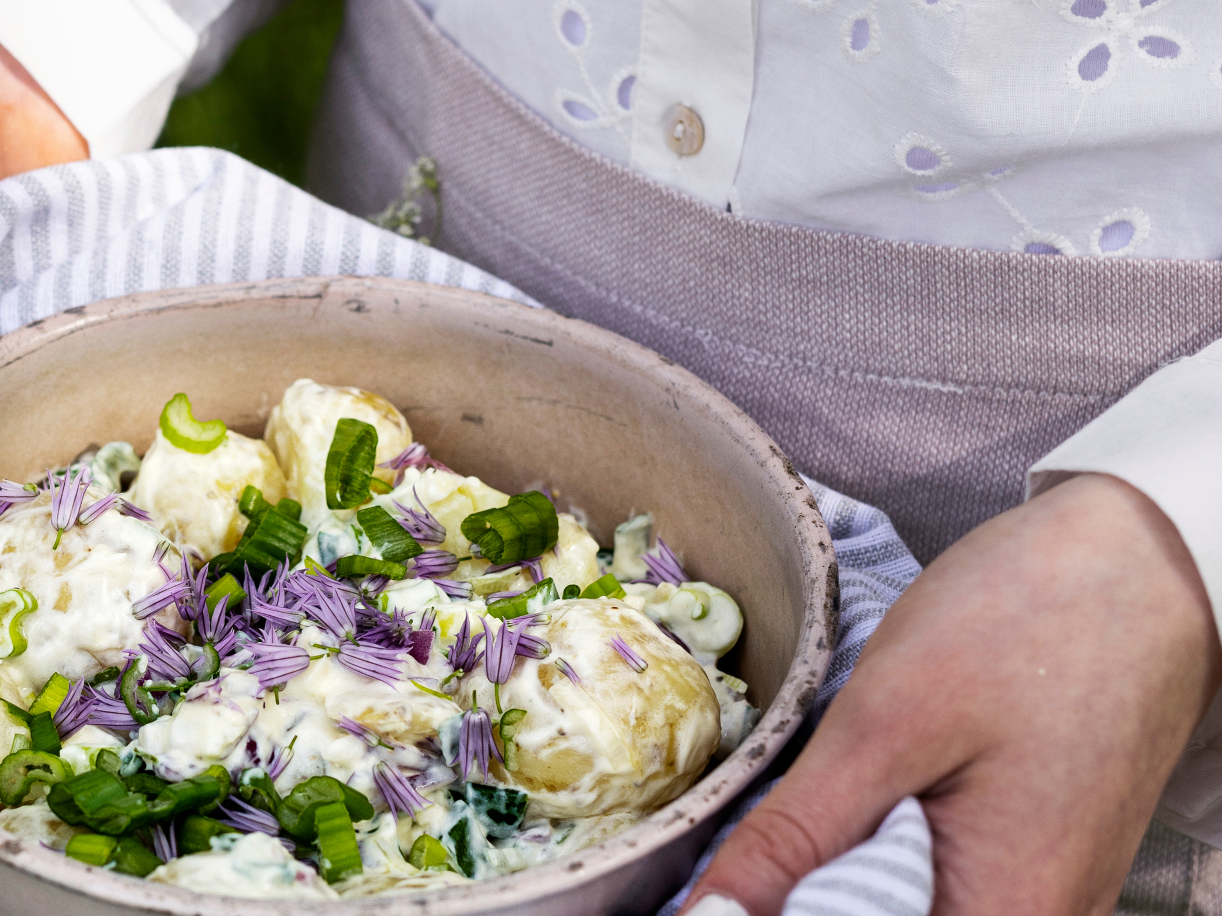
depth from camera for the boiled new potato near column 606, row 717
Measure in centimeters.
Roughly 60.8 centimeters.
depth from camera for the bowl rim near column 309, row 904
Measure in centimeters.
Roughly 55.3 centimeters.
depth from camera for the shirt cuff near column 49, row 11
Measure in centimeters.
Roughly 75.1 centimeters.
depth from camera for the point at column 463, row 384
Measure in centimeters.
Roughly 70.0 centimeters.
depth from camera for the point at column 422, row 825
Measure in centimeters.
Roughly 61.1 centimeters.
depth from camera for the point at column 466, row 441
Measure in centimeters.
Roughly 70.8 centimeters.
